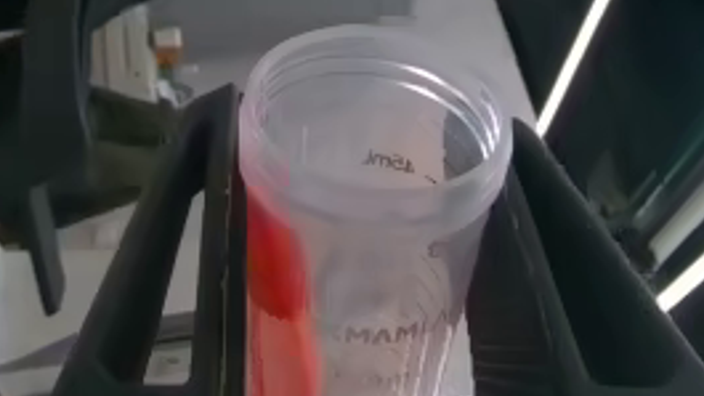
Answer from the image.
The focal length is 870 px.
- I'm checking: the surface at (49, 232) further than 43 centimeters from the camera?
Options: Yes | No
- Yes
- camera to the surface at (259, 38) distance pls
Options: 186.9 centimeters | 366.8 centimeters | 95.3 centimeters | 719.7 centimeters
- 366.8 centimeters
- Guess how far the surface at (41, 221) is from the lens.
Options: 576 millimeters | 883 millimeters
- 883 millimeters
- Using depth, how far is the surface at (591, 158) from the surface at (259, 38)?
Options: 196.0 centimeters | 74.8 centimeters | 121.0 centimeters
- 196.0 centimeters
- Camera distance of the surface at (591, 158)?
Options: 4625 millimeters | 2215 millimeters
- 4625 millimeters
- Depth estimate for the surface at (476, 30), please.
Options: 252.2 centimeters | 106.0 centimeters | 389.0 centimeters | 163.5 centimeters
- 389.0 centimeters
